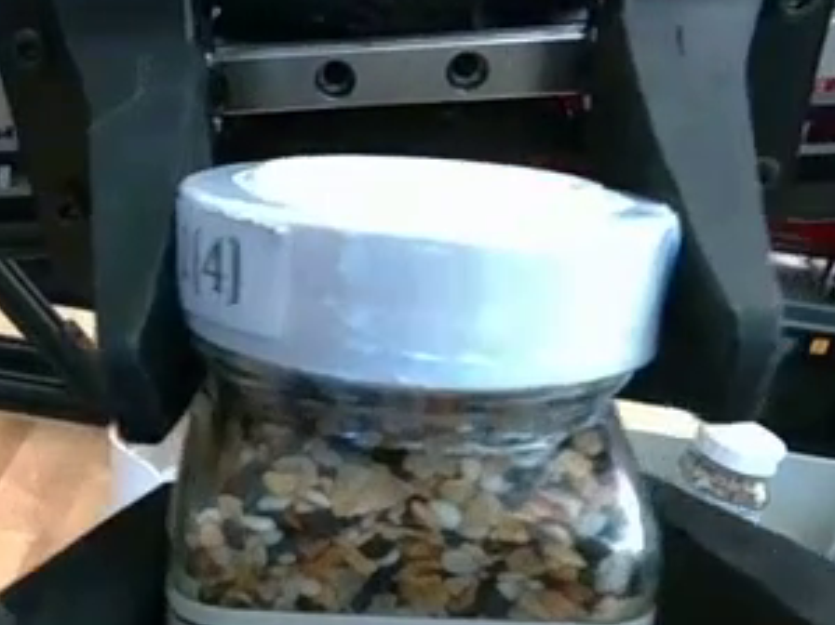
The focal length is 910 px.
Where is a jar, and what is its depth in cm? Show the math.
Location: (411, 500)
Edge pixels: (172, 506), (655, 518)
Apparent size = sqrt((655 - 172)^2 + (518 - 506)^2) = 483 px
True size: about 4.1 cm
Depth = focal length * true size / apparent size = 910 * 4.1 / 483 = 7.7 cm
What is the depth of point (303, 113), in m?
0.14
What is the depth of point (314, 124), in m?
0.15
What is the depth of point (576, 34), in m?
0.13
